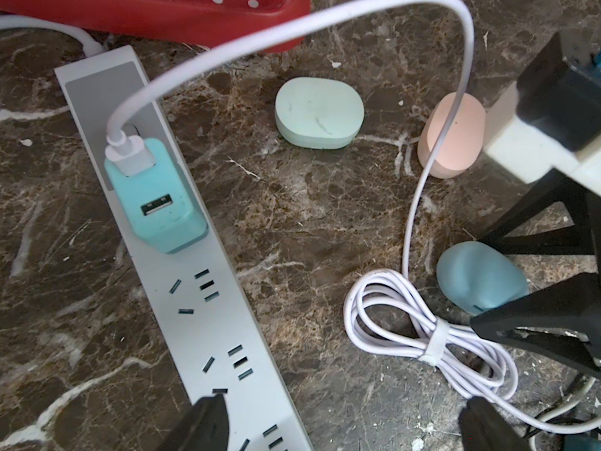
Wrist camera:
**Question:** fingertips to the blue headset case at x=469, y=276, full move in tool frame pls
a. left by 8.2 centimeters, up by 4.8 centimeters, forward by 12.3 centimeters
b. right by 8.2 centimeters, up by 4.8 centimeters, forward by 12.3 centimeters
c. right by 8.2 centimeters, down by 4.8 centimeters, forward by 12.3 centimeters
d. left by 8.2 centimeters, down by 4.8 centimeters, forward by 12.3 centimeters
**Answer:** c. right by 8.2 centimeters, down by 4.8 centimeters, forward by 12.3 centimeters

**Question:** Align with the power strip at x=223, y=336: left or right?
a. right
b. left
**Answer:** b. left

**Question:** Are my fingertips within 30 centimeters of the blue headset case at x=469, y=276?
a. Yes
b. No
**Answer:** a. Yes

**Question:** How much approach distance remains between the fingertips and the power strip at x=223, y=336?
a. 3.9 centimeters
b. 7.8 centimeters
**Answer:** b. 7.8 centimeters

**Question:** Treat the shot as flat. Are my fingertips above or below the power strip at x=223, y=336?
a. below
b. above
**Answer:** a. below

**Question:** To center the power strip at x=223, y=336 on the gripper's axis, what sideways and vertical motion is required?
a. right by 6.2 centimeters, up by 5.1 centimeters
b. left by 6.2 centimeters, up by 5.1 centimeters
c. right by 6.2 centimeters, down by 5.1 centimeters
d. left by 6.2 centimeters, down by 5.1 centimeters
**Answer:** d. left by 6.2 centimeters, down by 5.1 centimeters

